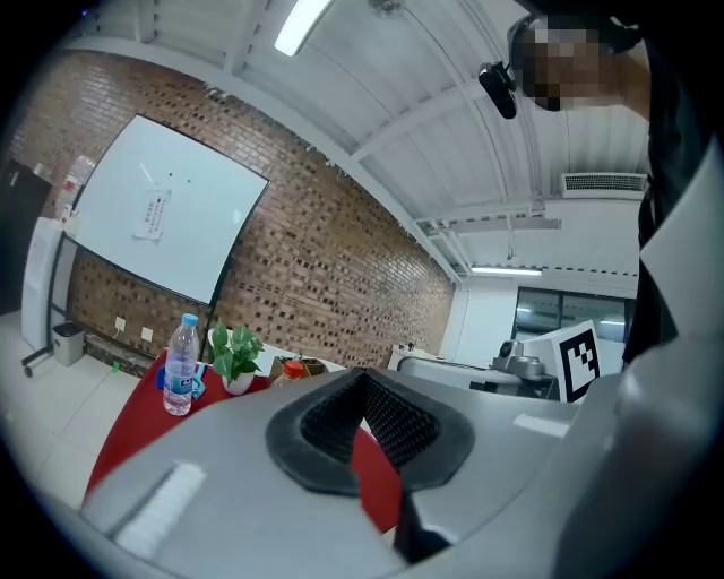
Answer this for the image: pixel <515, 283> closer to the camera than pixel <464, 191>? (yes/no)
no
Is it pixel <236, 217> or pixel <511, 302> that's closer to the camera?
pixel <236, 217>
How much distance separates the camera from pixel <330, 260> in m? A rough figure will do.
~1.7 metres
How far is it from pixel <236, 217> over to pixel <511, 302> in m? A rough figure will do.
~4.6 metres
